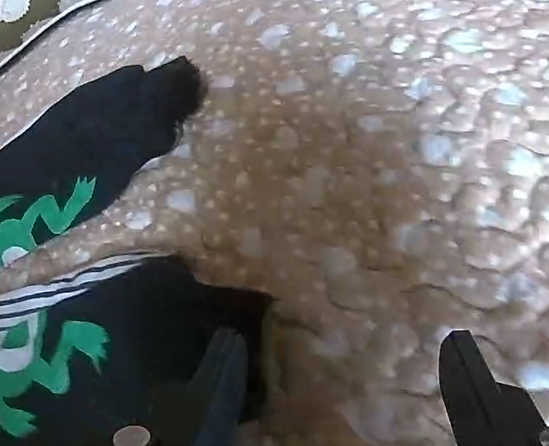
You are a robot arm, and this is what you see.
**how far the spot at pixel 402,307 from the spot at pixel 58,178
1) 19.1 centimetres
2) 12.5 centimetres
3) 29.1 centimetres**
1) 19.1 centimetres

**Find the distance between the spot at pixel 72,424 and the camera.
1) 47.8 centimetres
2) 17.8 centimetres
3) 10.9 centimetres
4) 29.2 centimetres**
2) 17.8 centimetres

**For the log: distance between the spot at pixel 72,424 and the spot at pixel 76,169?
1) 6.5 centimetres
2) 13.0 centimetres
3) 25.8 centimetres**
2) 13.0 centimetres

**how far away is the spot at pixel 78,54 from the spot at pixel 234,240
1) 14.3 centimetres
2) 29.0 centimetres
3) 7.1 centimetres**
2) 29.0 centimetres

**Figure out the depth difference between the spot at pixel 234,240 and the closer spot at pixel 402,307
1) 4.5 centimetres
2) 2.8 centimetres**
1) 4.5 centimetres

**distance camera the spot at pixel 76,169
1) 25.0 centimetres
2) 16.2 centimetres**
1) 25.0 centimetres

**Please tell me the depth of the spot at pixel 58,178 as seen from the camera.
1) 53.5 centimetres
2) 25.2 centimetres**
2) 25.2 centimetres

